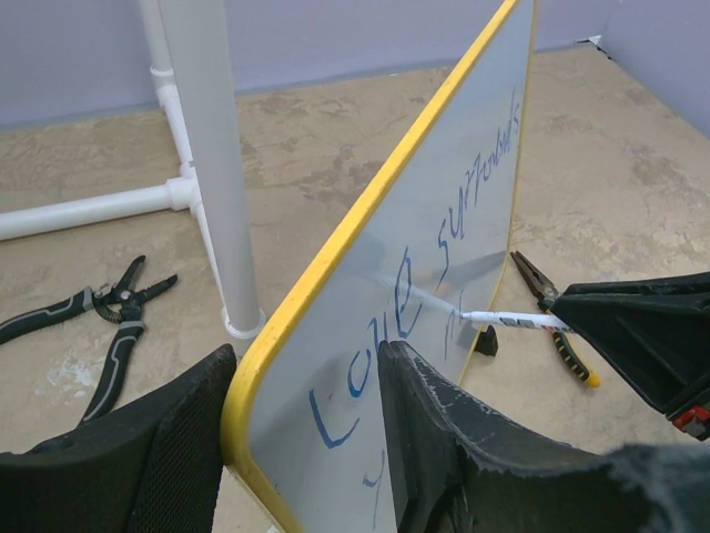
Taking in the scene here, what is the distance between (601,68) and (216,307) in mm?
761

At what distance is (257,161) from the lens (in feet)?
1.885

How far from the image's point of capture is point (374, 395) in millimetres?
213

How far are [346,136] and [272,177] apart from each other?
125mm

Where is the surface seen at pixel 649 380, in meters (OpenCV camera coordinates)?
(0.158, 0.061, 0.258)

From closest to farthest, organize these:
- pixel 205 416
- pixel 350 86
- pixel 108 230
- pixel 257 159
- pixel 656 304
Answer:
pixel 205 416 < pixel 656 304 < pixel 108 230 < pixel 257 159 < pixel 350 86

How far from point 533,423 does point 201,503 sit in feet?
1.284

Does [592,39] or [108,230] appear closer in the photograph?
[108,230]

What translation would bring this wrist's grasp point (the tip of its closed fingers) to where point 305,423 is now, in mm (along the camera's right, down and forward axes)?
(-4, 26, 9)

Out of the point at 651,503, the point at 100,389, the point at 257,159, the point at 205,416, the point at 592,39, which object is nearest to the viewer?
the point at 651,503

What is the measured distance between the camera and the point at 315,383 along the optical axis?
0.155m

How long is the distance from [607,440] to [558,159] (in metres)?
0.381

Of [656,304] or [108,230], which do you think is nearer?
[656,304]

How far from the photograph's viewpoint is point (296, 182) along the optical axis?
1.842 ft

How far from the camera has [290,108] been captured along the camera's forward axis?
2.116 feet

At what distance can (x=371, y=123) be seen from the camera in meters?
0.646

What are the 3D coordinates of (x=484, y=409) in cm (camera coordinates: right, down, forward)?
(2.5, 2.7, 9.1)

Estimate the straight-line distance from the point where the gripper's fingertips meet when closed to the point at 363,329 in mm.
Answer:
35

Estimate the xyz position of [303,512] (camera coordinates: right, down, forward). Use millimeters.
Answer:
(-19, 92, 176)

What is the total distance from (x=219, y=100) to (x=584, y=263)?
0.463 metres

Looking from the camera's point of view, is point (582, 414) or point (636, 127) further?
point (636, 127)

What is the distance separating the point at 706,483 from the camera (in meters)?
0.033

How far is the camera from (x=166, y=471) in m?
0.071

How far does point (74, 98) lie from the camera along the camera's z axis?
1.956ft

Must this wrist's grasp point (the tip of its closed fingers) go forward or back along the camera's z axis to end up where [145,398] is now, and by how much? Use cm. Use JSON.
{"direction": "back", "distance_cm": 5.4}

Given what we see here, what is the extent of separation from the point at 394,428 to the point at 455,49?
2.638 feet

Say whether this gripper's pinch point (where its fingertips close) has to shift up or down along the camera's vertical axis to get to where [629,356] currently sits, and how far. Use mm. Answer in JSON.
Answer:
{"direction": "down", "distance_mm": 24}
